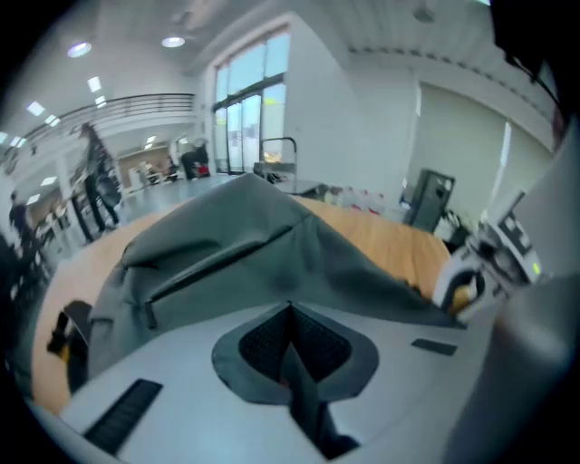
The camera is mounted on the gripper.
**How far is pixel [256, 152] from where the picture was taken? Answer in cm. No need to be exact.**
Roughly 345 cm from the viewpoint.

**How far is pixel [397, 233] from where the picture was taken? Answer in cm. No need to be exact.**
Roughly 34 cm from the viewpoint.

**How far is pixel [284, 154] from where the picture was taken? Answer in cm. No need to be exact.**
Roughly 275 cm from the viewpoint.

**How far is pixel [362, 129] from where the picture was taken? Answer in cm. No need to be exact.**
Roughly 174 cm from the viewpoint.

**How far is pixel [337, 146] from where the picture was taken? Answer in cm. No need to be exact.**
Roughly 210 cm from the viewpoint.

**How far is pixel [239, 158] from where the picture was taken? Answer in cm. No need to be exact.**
Roughly 384 cm from the viewpoint.

